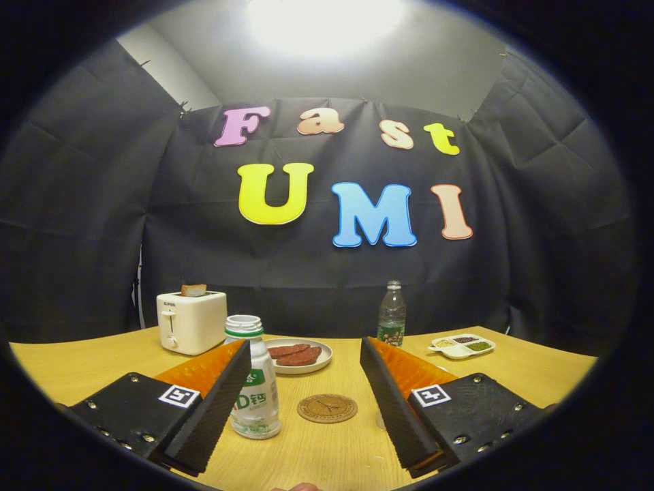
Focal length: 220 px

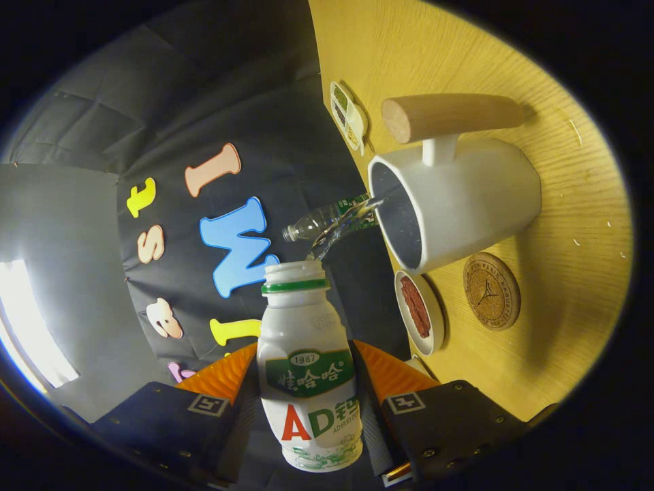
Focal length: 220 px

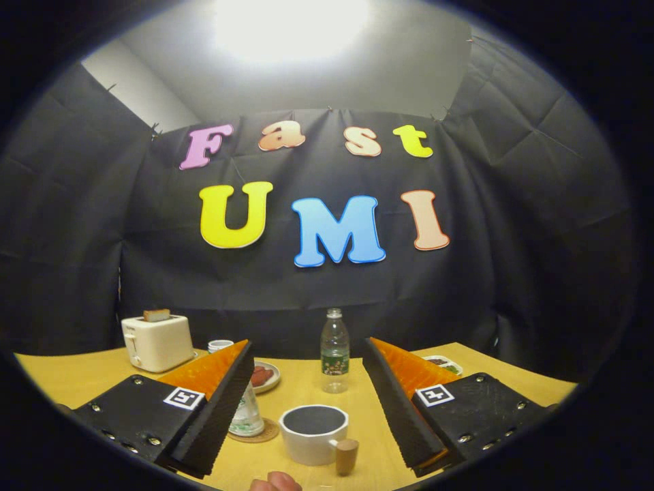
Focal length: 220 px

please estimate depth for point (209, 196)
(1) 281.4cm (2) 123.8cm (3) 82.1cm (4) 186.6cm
(3) 82.1cm

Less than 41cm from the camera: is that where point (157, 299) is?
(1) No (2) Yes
(1) No

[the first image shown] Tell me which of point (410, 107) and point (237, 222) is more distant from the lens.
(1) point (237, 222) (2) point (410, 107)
(2) point (410, 107)

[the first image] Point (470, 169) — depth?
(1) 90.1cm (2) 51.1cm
(1) 90.1cm

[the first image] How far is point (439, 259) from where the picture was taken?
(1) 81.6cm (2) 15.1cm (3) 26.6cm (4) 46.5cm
(1) 81.6cm

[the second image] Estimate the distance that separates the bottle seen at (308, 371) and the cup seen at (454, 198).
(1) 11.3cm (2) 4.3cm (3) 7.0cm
(1) 11.3cm

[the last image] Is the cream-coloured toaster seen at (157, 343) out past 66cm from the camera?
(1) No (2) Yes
(1) No

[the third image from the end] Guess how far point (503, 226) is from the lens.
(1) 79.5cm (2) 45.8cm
(1) 79.5cm

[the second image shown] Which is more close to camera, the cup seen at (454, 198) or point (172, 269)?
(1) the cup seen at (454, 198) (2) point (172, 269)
(1) the cup seen at (454, 198)

